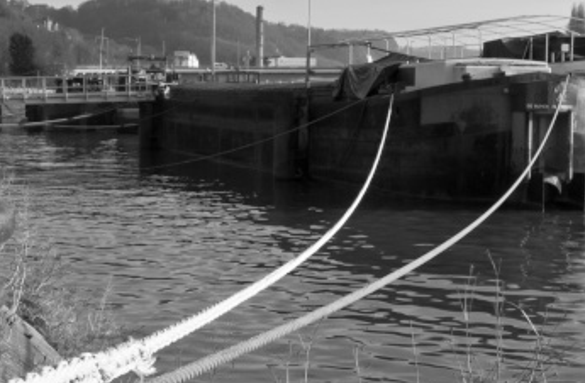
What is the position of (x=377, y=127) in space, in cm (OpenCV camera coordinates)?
(196, -146, 2703)

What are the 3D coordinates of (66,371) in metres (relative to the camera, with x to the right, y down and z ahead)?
(-0.56, 0.45, 2.88)

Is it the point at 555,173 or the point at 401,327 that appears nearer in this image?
the point at 401,327

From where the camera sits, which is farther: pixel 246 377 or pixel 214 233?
pixel 214 233

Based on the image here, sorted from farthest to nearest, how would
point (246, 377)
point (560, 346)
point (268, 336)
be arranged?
point (560, 346), point (246, 377), point (268, 336)

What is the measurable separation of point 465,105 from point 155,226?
688 cm

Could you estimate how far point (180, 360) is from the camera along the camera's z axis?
918 cm

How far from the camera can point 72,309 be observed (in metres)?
9.44

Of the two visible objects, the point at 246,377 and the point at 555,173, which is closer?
the point at 246,377

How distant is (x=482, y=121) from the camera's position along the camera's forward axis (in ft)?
76.2

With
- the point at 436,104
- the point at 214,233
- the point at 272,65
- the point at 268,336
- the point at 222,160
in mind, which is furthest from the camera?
the point at 272,65

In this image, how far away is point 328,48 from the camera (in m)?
35.7

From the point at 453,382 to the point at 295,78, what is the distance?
3857 centimetres

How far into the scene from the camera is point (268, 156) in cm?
3292

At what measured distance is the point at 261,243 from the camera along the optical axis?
1868 cm

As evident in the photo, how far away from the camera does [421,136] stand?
81.5 ft

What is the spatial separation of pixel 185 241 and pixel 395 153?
26.8 feet

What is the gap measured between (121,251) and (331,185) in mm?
12688

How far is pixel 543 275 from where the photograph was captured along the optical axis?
15.1 m

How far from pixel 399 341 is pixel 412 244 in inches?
298

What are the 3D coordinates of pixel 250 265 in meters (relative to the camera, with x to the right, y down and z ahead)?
(-0.59, 1.02, 16.08)

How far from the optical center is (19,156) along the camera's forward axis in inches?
1748

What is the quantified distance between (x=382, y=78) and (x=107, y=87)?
148ft
